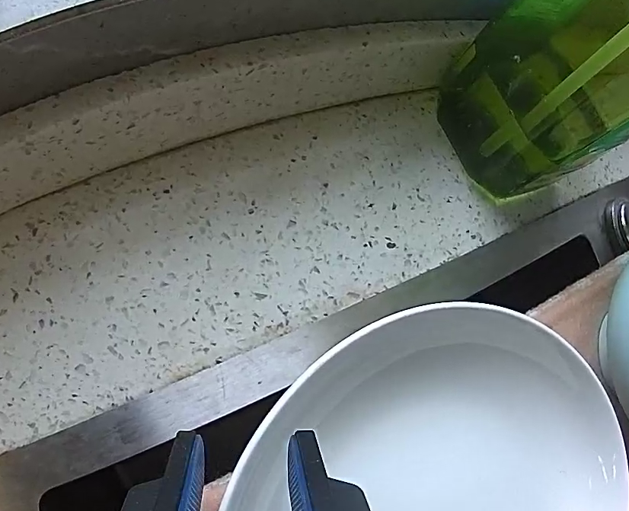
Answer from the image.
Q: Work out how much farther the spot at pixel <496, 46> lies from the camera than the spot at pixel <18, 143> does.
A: 6.0 cm
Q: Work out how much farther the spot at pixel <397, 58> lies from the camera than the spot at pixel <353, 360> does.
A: 7.2 cm
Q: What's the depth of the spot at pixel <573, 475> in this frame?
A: 16.2 cm
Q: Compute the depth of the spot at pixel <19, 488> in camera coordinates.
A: 13.8 cm
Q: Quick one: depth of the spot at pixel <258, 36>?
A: 17.3 cm
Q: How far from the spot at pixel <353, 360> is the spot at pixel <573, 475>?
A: 11.9 cm
